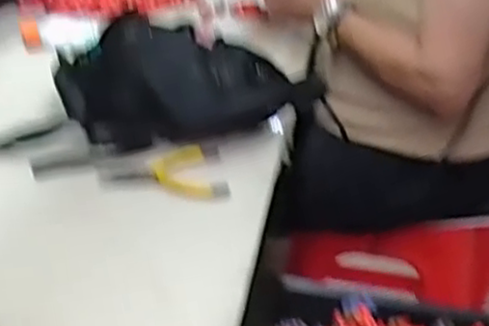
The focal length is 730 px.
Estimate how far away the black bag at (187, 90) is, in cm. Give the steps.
Opposite edges: (67, 116), (318, 76)
Physical size across the line of sight ≈ 29.1 cm
Size in pixels = √((318 − 67)² + (116 − 76)²) = 254 px
Depth = focal length × physical size / size in pixels = 730 × 29.1 / 254 = 83.6 cm
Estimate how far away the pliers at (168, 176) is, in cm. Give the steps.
Opposite edges: (104, 181), (226, 182)
Physical size across the line of sight ≈ 11.9 cm
Size in pixels = √((226 − 104)² + (182 − 181)²) = 122 px
Depth = focal length × physical size / size in pixels = 730 × 11.9 / 122 = 71.2 cm
